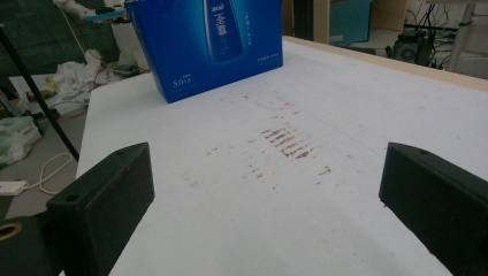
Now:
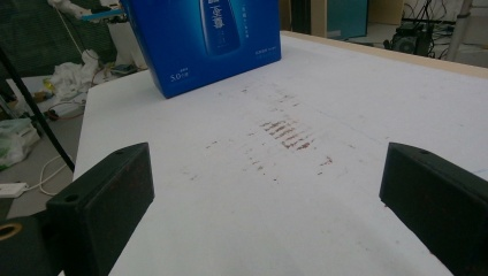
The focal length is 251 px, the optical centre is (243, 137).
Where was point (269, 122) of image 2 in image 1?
[270, 130]
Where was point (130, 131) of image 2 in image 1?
[132, 135]
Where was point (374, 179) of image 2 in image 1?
[371, 190]
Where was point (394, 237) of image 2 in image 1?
[389, 249]
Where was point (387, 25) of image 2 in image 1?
[389, 31]
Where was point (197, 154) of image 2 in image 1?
[198, 160]
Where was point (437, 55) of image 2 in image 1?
[439, 62]
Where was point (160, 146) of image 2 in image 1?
[161, 151]
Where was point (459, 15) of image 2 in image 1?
[461, 23]
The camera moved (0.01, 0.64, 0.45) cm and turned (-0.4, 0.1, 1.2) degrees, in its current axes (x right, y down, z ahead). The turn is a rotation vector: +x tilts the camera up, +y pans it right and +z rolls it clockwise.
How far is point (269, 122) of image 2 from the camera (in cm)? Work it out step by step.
In image 1: (270, 130)
Lens distortion: small
Corrected for the turn = (270, 130) rotated by (0.4, -0.1, -1.2) degrees = (269, 128)
Shift in y = 128 - 122 = 6 px, too small to triangulate
Depth by eye: about 31.9 cm
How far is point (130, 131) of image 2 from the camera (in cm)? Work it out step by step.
In image 1: (132, 135)
Lens distortion: small
Corrected for the turn = (132, 135) rotated by (0.4, -0.1, -1.2) degrees = (131, 136)
Shift in y = 136 - 131 = 5 px, too small to triangulate
Depth by eye: about 36.1 cm
